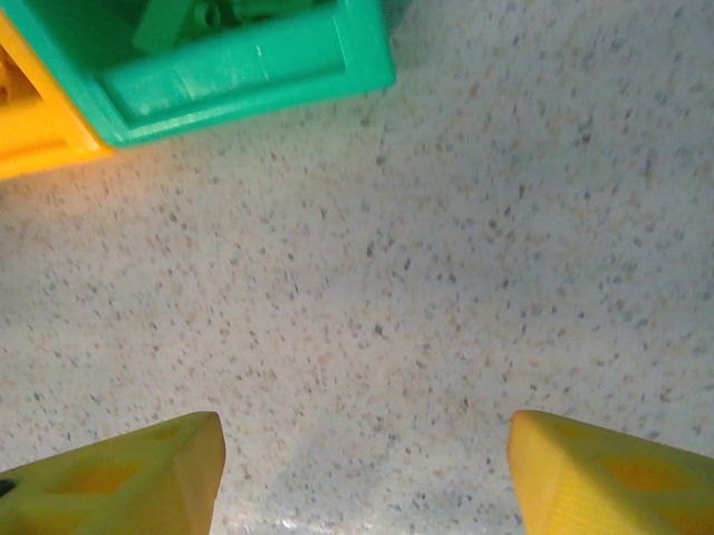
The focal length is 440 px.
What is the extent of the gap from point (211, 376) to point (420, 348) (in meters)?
0.095

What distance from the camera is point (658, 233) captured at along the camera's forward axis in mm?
145

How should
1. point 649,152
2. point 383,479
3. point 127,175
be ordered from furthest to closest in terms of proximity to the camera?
point 127,175, point 383,479, point 649,152

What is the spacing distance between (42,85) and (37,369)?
0.148 m

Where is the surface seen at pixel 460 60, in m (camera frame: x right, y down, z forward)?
(0.039, -0.082, 0.168)

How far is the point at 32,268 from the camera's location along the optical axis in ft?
0.762

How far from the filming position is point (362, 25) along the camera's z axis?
0.438 feet

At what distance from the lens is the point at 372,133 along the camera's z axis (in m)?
0.177

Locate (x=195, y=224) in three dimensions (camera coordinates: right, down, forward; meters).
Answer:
(-0.075, -0.022, 0.201)

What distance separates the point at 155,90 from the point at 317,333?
0.111 m

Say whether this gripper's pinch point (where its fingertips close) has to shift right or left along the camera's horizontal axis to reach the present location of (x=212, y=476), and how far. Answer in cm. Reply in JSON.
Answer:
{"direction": "left", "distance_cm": 3.1}

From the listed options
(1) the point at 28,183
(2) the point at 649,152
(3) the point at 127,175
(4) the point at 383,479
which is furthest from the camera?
(1) the point at 28,183

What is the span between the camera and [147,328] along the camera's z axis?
207 millimetres

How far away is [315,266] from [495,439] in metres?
0.096

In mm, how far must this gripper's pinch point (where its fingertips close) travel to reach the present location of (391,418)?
80

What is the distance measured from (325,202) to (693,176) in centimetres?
13.0

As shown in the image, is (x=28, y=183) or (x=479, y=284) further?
(x=28, y=183)

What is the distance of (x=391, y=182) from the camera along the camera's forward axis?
17.4cm

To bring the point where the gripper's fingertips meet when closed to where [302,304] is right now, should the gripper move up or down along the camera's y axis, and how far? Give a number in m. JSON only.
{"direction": "up", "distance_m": 0.021}

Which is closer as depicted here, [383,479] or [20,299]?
[383,479]

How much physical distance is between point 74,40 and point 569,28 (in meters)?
0.176

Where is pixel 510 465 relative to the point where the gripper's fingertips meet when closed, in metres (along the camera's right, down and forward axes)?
(0.031, 0.007, 0.000)

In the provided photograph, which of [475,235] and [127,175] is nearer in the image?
[475,235]

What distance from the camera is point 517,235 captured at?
0.520 feet

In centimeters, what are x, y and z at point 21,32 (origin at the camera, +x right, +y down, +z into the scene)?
(-11.3, -8.1, 14.6)

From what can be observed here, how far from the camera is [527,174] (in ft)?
0.519

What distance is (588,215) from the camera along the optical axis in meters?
0.151
